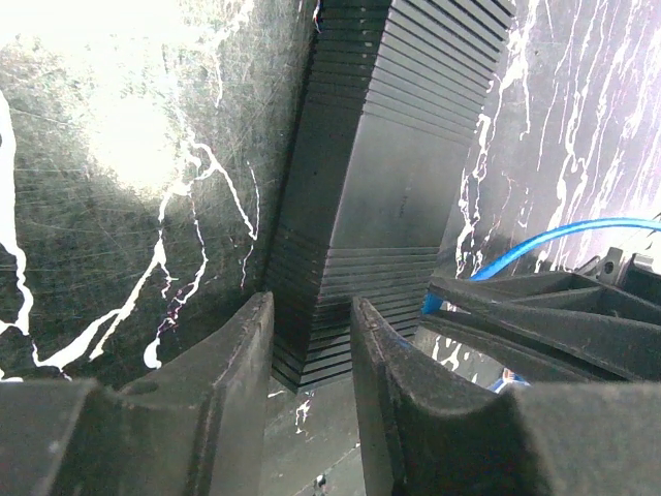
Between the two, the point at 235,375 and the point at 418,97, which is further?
the point at 418,97

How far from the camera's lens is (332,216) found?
13.3 centimetres

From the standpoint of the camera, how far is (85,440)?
33 millimetres

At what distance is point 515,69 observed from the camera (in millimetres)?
229

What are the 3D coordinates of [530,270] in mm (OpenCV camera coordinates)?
(156, 17, 352)

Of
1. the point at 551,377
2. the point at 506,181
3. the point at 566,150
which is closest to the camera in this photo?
the point at 551,377

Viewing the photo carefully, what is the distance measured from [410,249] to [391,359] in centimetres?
7.6

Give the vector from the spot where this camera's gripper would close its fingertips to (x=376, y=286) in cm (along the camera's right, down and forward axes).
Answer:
(2.2, -0.6, 0.6)

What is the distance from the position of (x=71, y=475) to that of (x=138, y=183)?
0.304 feet

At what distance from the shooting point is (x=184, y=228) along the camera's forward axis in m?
0.126

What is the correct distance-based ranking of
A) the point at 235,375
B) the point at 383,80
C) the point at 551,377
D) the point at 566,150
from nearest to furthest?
the point at 235,375 < the point at 383,80 < the point at 551,377 < the point at 566,150

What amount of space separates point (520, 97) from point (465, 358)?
17.5 cm

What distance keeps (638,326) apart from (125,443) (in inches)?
6.82

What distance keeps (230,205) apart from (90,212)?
4.0cm

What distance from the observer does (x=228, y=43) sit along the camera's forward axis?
0.117 meters

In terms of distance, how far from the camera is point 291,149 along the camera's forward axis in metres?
0.144

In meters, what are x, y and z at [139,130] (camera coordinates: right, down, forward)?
(-0.047, -0.029, 0.108)

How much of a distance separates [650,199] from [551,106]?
441 millimetres

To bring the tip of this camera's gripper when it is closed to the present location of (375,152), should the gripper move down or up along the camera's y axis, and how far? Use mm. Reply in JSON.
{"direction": "up", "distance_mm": 48}

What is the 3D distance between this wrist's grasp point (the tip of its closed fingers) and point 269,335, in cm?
2.6

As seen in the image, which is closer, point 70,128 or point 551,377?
point 70,128

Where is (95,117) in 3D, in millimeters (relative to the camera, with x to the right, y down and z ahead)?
(-54, -30, 100)

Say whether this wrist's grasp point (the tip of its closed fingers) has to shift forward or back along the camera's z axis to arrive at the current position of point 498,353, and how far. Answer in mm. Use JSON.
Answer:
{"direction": "forward", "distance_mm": 40}

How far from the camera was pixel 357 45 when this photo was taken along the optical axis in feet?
0.409

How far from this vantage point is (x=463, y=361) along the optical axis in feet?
1.039

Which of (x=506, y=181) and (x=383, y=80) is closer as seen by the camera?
(x=383, y=80)

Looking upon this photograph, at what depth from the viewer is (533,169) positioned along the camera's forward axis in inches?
11.36
